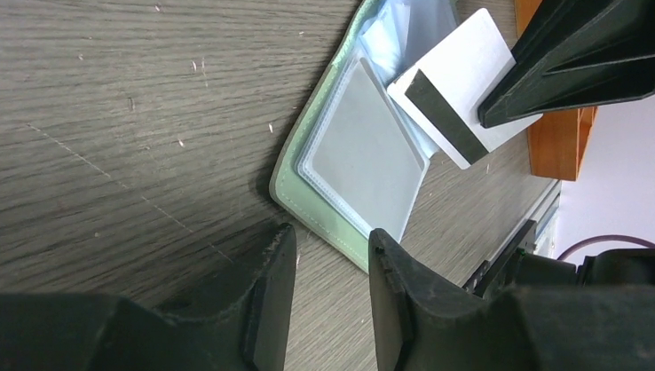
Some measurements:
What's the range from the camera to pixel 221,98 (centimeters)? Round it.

12 cm

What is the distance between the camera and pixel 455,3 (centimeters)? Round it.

23 cm

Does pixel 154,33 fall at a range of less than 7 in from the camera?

yes

